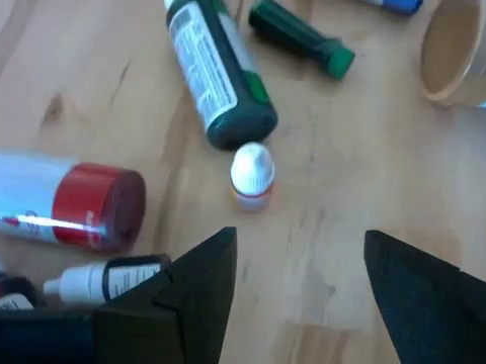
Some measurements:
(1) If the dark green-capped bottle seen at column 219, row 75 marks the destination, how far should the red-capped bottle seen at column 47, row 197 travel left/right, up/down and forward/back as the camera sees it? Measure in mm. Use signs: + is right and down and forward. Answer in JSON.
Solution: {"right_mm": 59, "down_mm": -53, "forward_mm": 24}
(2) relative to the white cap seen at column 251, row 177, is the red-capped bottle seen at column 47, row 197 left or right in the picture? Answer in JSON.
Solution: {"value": "left"}
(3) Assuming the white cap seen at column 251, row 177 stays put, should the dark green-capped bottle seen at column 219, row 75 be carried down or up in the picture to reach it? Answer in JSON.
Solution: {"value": "down"}
